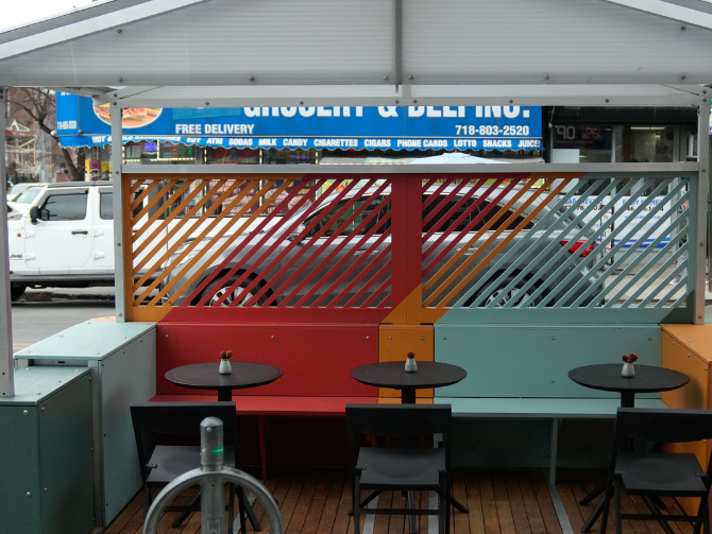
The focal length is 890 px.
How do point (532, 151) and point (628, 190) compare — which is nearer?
point (628, 190)

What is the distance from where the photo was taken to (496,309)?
5908 mm

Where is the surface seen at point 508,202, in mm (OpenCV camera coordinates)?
(1053, -448, 6071)

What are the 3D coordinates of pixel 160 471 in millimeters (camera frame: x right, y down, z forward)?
(-963, 1015, 4436)

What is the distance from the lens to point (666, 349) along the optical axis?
18.7 ft

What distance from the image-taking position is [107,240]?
538 inches

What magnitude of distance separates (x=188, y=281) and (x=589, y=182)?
9.22 ft

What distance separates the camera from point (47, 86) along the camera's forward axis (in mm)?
4297

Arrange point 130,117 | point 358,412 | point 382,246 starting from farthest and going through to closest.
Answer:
point 130,117 > point 382,246 > point 358,412

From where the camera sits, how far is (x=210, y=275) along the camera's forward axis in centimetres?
601

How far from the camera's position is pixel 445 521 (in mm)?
4183

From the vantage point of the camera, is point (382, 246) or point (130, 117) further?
point (130, 117)

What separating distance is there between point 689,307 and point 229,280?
3.13 m

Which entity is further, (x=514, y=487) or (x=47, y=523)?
(x=514, y=487)

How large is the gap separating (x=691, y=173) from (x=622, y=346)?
1.24m

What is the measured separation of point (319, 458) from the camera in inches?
233

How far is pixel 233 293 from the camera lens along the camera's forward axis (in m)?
6.07

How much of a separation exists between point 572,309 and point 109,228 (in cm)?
941

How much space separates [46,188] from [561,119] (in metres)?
10.3

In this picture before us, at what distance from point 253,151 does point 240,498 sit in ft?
50.3

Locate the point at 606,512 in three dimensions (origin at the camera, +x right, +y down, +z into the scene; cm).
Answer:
(130, 128, 459)

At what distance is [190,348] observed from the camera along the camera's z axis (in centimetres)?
596

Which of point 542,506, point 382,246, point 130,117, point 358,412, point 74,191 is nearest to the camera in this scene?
point 358,412
